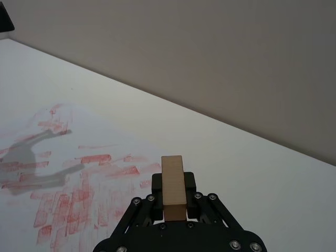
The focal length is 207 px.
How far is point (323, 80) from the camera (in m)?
0.293
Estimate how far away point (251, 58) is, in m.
0.326
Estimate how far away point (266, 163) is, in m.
0.313
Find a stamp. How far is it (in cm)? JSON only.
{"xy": [172, 186], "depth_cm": 14.9}
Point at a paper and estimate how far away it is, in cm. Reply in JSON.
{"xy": [74, 174], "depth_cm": 27.7}
